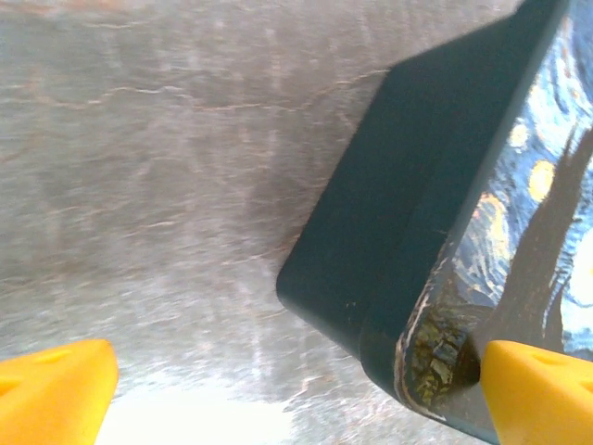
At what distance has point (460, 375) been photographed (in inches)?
3.50

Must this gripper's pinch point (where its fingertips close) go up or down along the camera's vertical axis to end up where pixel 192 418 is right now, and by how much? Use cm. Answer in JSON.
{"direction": "down", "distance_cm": 4.0}

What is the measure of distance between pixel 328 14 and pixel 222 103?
2.35 inches

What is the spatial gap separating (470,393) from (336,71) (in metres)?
0.125

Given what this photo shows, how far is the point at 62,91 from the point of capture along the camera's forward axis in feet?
0.362

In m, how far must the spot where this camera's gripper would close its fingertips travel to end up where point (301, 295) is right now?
0.037

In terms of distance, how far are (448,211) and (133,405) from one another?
12.2cm

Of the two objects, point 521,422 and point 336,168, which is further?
point 336,168

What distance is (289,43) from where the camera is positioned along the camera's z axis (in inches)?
5.57

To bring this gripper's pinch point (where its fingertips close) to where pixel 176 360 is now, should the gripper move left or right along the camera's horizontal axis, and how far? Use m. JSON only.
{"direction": "left", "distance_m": 0.044}

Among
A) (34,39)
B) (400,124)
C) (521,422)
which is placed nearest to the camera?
(521,422)

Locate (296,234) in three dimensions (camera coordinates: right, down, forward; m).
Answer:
(0.002, 0.004, 0.150)

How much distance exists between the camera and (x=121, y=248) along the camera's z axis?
122mm

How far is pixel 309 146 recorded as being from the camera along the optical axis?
0.490ft

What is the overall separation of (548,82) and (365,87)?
77 mm

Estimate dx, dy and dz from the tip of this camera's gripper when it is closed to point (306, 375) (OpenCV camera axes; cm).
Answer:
(0.5, 3.1, 6.5)

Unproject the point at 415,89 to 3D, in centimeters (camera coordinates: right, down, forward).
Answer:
(4.7, -5.1, 13.7)

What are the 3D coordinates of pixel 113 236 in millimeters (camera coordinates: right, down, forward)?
(-59, 4, 120)

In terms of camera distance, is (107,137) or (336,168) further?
(336,168)

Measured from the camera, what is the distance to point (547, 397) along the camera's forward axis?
70mm

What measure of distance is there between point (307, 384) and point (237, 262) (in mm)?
65

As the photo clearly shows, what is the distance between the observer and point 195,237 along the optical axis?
5.21 inches

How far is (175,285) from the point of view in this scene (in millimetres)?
131

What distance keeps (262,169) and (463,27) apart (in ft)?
0.431

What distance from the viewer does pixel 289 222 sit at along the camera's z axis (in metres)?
0.148

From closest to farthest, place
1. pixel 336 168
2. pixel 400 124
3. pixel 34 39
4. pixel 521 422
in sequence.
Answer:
1. pixel 521 422
2. pixel 34 39
3. pixel 400 124
4. pixel 336 168
